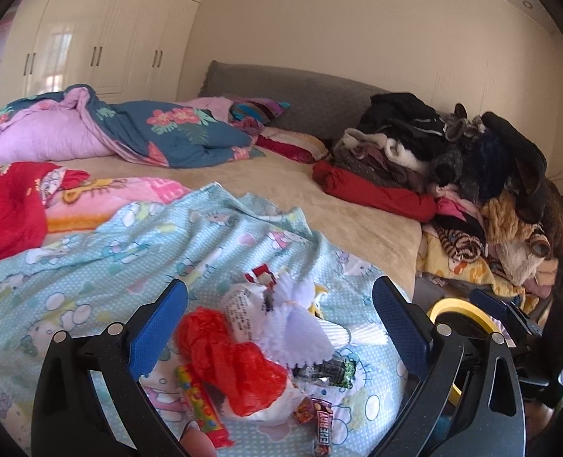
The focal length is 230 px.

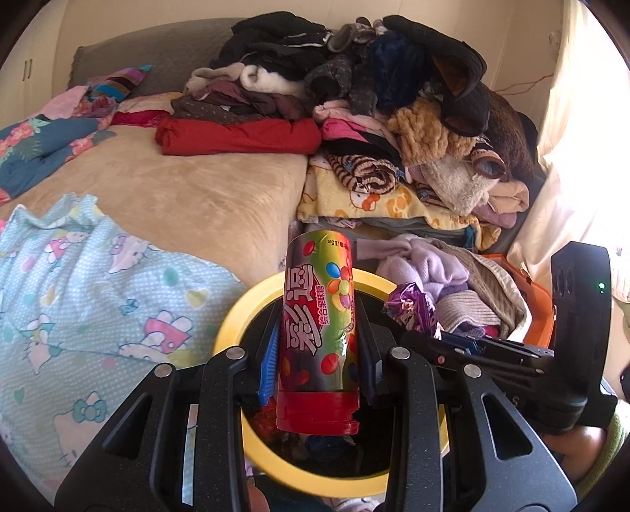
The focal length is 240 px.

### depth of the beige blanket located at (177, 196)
16.7 inches

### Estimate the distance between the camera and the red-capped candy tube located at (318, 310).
3.7 inches

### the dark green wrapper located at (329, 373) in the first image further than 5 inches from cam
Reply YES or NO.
YES

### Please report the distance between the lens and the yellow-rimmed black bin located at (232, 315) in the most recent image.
8.8 inches

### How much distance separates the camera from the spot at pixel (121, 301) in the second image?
8.3 inches

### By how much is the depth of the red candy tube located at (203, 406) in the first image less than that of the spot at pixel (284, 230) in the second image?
18.3 inches

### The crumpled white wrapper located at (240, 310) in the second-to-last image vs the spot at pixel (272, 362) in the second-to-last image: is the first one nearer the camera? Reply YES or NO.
NO

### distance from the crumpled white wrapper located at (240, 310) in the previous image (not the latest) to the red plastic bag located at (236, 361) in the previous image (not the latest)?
3.0 inches

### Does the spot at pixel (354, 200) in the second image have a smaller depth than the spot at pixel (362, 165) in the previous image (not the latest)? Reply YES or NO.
YES

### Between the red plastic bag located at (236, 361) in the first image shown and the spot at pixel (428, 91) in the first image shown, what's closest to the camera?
the red plastic bag located at (236, 361) in the first image shown

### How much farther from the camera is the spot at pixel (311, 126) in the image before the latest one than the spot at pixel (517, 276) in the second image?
33.0 inches

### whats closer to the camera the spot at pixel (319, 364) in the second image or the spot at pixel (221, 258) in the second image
the spot at pixel (319, 364) in the second image

